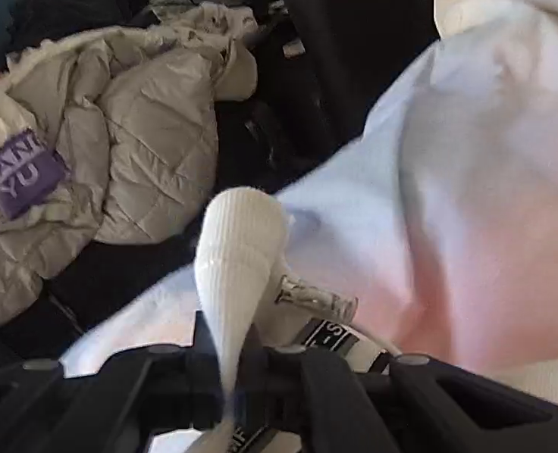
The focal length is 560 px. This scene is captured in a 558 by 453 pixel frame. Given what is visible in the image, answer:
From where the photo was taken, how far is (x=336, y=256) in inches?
9.07

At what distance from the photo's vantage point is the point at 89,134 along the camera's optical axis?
705 mm

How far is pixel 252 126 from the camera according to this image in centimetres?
79.3

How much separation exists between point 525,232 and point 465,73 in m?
0.119

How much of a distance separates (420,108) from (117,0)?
98.7cm

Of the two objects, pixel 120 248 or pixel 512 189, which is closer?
pixel 512 189

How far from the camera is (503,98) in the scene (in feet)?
0.836

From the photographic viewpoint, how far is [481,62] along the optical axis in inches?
11.18

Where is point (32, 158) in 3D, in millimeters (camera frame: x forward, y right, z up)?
(665, -310, 84)

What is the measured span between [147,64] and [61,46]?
128 millimetres

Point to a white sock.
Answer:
[235, 248]

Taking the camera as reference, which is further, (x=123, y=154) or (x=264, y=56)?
(x=264, y=56)

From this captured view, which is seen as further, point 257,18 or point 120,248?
point 257,18

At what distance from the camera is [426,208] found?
21.9 centimetres

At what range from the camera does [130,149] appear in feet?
2.268

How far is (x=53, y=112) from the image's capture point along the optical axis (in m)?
0.695

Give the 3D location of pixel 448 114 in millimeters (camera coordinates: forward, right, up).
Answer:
(253, 80, 51)

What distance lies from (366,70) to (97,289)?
45.8 cm
